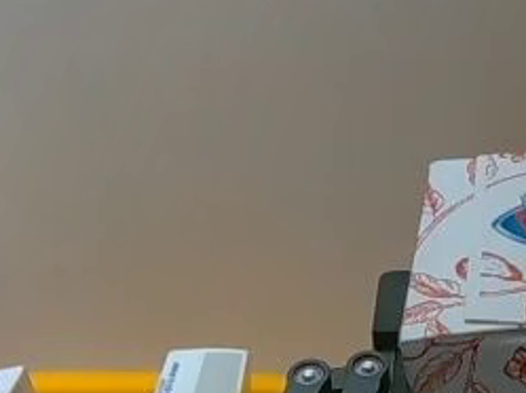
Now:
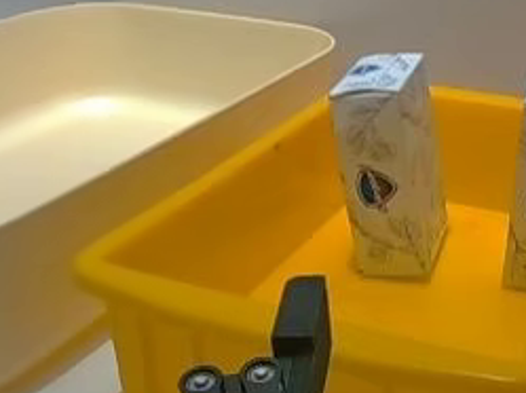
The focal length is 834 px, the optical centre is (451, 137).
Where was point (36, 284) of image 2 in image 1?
out of view
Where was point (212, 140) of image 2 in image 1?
out of view
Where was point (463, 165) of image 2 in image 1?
out of view
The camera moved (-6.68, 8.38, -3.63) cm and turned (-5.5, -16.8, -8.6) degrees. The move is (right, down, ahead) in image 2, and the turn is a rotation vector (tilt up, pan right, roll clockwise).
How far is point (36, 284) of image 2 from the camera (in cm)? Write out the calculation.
Same point in image 1: out of view, so can't triangulate
Depth ≈ 33.0 cm
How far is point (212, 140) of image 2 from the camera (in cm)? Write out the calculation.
Same point in image 1: out of view, so can't triangulate
Depth ≈ 41.9 cm
